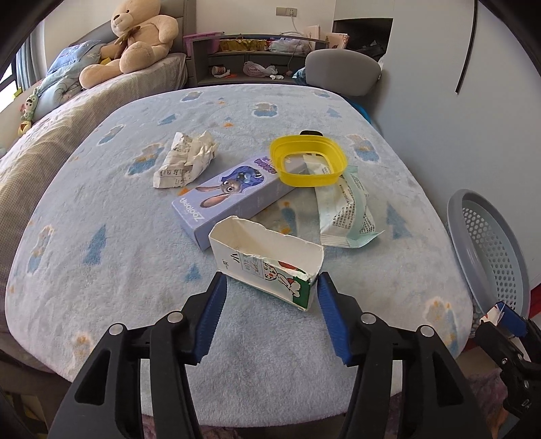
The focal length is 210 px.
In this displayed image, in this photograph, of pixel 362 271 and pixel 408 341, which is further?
pixel 362 271

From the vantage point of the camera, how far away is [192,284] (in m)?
0.159

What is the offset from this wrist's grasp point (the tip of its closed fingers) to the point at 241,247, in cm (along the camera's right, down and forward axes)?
(-2.1, -2.3, 1.5)

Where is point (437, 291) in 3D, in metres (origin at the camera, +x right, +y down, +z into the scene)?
(0.175, 0.064, 0.161)

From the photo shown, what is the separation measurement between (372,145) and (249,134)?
0.214 meters

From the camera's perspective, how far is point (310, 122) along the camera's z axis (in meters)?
0.344

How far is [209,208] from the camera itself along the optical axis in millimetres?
166

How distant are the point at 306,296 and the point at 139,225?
18.0 centimetres

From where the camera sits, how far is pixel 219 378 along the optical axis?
11.7 centimetres

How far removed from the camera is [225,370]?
121mm

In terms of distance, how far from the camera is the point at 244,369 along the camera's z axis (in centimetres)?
12.2

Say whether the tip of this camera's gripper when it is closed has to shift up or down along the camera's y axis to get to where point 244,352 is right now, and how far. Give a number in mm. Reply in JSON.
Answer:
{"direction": "down", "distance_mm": 52}

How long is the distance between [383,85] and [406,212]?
86.7 centimetres

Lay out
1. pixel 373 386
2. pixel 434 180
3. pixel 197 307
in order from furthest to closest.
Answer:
pixel 434 180 → pixel 197 307 → pixel 373 386

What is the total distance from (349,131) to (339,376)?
375 mm

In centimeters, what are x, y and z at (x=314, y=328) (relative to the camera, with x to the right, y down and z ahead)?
(3.3, 7.4, 14.4)

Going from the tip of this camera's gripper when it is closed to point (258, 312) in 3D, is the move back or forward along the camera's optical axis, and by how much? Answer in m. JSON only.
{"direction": "forward", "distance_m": 0.019}

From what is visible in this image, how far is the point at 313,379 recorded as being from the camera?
0.120 metres

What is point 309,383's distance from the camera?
118mm

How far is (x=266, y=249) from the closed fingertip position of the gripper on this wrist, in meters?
0.024

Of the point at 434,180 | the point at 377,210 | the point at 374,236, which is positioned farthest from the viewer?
the point at 434,180

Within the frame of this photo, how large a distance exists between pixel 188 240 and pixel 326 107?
41.7 centimetres

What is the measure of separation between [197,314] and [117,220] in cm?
18.9

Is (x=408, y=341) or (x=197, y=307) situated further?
(x=197, y=307)

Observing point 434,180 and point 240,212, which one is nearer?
point 240,212

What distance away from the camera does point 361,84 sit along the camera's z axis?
28.35 inches

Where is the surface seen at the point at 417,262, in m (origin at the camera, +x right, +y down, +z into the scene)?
(0.156, 0.034, 0.181)
